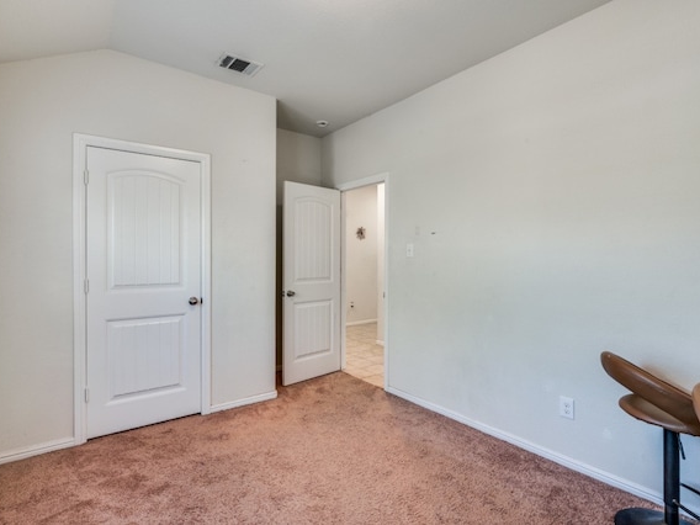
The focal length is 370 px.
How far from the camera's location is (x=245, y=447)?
242cm

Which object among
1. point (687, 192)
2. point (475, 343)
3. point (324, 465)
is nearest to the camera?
point (687, 192)

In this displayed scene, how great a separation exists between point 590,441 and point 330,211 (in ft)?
9.40

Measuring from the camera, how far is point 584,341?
2208 millimetres

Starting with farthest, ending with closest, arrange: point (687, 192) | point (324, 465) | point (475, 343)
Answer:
point (475, 343)
point (324, 465)
point (687, 192)

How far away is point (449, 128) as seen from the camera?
9.68ft

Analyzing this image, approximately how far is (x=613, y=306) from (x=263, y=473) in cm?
219

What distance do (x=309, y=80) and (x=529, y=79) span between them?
1.60 metres

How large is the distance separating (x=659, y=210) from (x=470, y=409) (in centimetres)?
176

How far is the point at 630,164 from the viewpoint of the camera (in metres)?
2.04

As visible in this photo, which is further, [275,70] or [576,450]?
[275,70]

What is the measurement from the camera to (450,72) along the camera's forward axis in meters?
2.86

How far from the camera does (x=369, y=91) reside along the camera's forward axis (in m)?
3.17

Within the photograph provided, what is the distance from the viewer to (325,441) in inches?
99.5

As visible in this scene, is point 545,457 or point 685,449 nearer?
point 685,449

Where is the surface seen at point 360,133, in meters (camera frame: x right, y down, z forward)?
(0.10, -1.32, 3.80)

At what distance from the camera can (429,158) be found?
3.10 meters

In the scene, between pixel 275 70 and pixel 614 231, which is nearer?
pixel 614 231

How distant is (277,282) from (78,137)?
2100 mm

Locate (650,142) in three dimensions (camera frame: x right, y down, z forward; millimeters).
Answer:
(1549, -622, 1974)

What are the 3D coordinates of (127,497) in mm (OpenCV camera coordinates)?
(-1169, 1232, 1897)

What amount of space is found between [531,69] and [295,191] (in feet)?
7.15

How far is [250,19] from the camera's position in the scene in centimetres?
216
